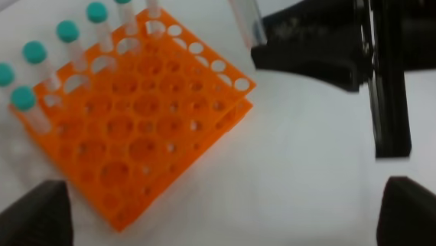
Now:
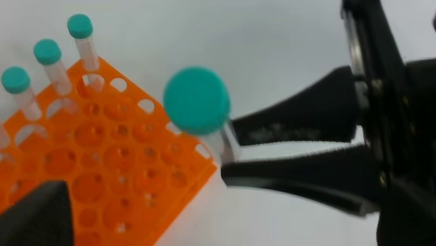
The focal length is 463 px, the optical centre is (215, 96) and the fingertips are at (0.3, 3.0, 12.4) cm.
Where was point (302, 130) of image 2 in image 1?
[314, 26]
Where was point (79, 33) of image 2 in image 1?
out of view
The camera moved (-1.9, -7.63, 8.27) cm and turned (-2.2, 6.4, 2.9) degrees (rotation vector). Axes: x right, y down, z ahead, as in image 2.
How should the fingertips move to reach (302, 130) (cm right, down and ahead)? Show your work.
Same point in image 1: (314, 26)
Lens distortion: small
With the camera's turn undone = (314, 26) rotated by (2.2, -6.4, -2.9) degrees = (257, 5)
Parallax in y = 5 - 130 = -125 px
Pixels from centre = 5 - 96 = -91 px
Depth = (focal length × move down - pixels from centre × move ahead) / parallax = (463 × (-7.63) - (-91) × 8.27) / (-125) = (-3532.69 - (-752.57)) / (-125) = -2780.12 / (-125) = 22.2 cm
Right of the camera = (x - centre x) × depth / focal length = (302 - 215) × 22.2 / 463 = 4.2 cm
Down from the camera = (y - centre y) × depth / focal length = (130 - 96) × 22.2 / 463 = 1.6 cm
Offset = (right, down, depth) - fingertips = (4.2, 1.6, 22.2) - (0.3, 3.0, 12.4) = (3.9, -1.4, 9.8) cm
Between the fingers? no
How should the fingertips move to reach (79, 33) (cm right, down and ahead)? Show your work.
Same point in image 1: out of view, so can't triangulate
Depth by eye ≈ 34.7 cm
Right of the camera = (x - centre x) × depth / focal length = (79 - 215) × 34.7 / 463 = -10.2 cm
Down from the camera = (y - centre y) × depth / focal length = (33 - 96) × 34.7 / 463 = -4.7 cm
Offset = (right, down, depth) - fingertips = (-10.2, -4.7, 34.7) - (0.3, 3.0, 12.4) = (-10.5, -7.7, 22.3) cm
Between the fingers? no
